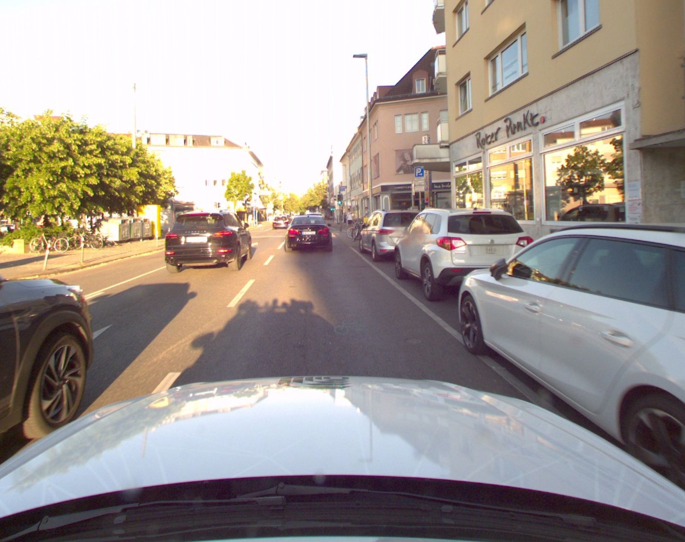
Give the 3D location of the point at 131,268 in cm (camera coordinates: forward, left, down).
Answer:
(1353, 686, -9)

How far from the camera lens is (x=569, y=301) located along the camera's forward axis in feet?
10.1

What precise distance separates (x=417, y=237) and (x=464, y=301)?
343 cm

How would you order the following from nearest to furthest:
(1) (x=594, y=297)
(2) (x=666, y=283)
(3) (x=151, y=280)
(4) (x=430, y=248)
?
(2) (x=666, y=283)
(1) (x=594, y=297)
(4) (x=430, y=248)
(3) (x=151, y=280)

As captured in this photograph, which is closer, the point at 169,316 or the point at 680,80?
the point at 169,316

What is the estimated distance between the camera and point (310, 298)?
7.88 metres

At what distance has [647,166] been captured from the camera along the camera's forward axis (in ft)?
28.4

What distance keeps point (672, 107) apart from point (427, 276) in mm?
5912

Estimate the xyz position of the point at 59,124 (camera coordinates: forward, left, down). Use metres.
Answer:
(21.19, 15.24, -7.68)

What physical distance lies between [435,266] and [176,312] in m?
4.22

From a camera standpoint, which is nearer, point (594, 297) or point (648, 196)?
point (594, 297)

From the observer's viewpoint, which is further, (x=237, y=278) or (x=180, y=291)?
(x=237, y=278)

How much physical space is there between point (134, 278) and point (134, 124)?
2196 centimetres

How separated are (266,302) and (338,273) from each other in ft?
12.5

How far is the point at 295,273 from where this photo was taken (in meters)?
11.1

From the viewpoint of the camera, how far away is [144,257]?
17316mm

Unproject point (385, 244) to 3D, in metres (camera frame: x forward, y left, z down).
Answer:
(13.22, -1.22, -0.81)

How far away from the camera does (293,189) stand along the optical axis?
74128mm

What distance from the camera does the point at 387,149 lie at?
37.5 meters

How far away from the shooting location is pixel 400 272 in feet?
33.3

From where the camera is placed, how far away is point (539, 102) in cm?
1194

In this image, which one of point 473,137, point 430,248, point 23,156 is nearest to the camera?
point 430,248

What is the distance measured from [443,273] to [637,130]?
5168 millimetres
